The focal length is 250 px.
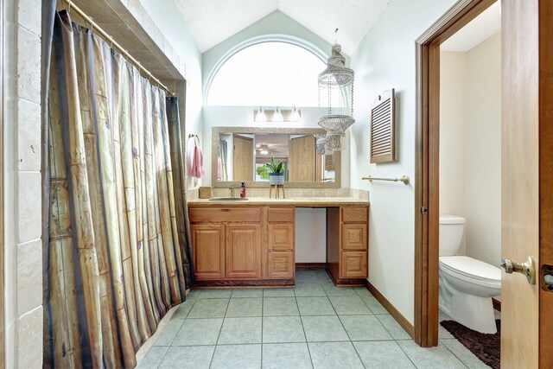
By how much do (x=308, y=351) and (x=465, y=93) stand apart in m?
2.74

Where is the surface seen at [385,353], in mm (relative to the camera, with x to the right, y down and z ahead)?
(692, 1066, 1570)

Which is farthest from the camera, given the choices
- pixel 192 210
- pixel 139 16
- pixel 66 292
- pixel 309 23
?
pixel 309 23

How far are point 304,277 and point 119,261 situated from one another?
6.51 feet

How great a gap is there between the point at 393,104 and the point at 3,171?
84.6 inches

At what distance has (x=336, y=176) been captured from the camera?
309 cm

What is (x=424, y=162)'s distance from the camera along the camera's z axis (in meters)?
1.61

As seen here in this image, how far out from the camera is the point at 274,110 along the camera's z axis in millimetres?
3064

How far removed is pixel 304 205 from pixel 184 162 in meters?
1.22

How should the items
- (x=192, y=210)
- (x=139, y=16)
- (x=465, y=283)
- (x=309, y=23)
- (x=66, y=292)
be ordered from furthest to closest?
(x=309, y=23) > (x=192, y=210) > (x=465, y=283) > (x=139, y=16) > (x=66, y=292)

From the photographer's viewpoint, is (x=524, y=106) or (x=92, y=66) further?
(x=92, y=66)

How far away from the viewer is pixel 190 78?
8.25 ft

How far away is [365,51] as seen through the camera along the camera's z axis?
2.53 metres

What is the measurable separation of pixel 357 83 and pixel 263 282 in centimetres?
234

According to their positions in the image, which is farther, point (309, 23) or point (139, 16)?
point (309, 23)

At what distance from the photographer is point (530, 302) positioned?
2.26 ft

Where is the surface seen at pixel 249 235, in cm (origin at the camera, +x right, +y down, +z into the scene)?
(-27, 50, 243)

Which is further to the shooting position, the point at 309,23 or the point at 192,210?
the point at 309,23

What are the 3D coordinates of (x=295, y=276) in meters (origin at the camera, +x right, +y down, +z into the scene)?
(0.22, 1.05, 2.84)

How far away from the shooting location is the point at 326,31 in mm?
2787

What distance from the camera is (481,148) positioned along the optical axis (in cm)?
233

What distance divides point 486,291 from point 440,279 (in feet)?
1.29

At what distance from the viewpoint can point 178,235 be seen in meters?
2.20
